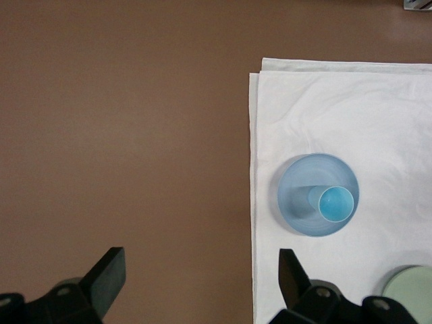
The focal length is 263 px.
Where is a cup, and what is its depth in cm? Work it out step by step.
Position in the image: (336, 203)
Edges: (310, 204), (354, 204)
Span in pixels = 354 - 310 = 44 px
True span: about 9.0 cm
Depth = focal length * true span / span in pixels = 263 * 9.0 / 44 = 53.8 cm
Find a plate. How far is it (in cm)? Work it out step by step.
Position in the image: (300, 195)
Edges: (277, 195), (359, 195)
Span in pixels = 359 - 277 = 82 px
True span: about 20.1 cm
Depth = focal length * true span / span in pixels = 263 * 20.1 / 82 = 64.5 cm
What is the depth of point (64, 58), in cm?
60.1
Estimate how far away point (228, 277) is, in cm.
63.6
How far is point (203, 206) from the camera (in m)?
0.627
